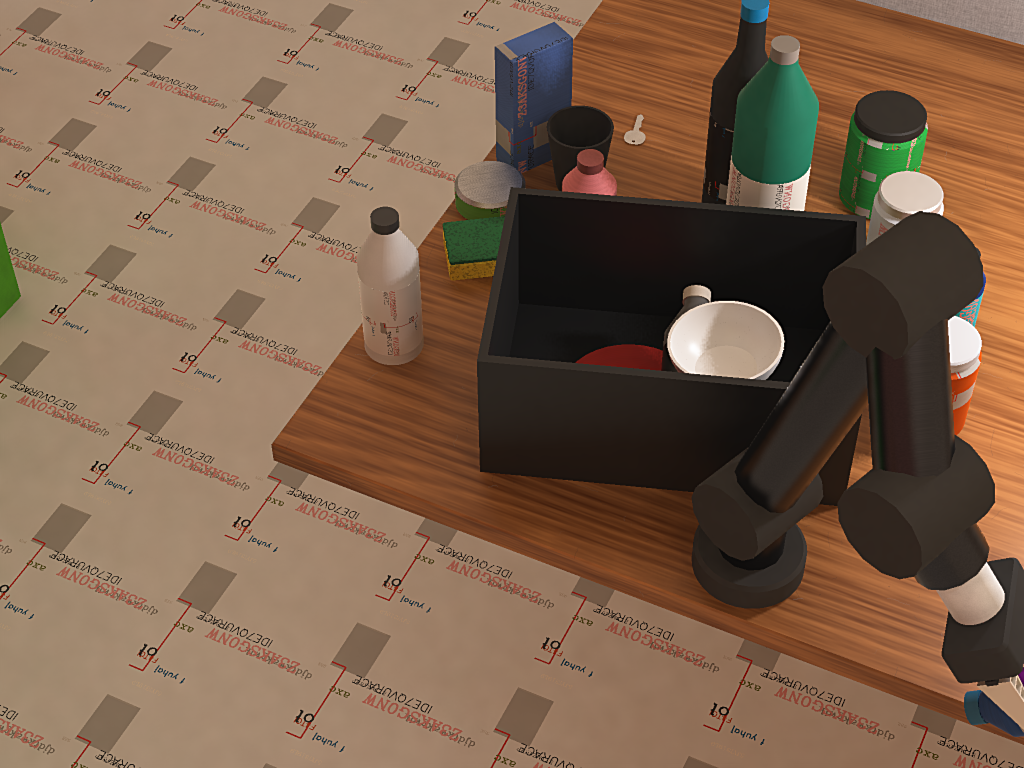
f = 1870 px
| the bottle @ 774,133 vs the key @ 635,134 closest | The bottle |
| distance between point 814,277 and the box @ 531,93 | 1.4 ft |
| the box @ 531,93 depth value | 7.2 ft |
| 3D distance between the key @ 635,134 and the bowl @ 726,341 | 1.5 ft |
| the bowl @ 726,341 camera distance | 6.4 ft |
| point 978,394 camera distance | 6.7 ft |
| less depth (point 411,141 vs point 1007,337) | Point 1007,337 |
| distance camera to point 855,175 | 7.2 ft |
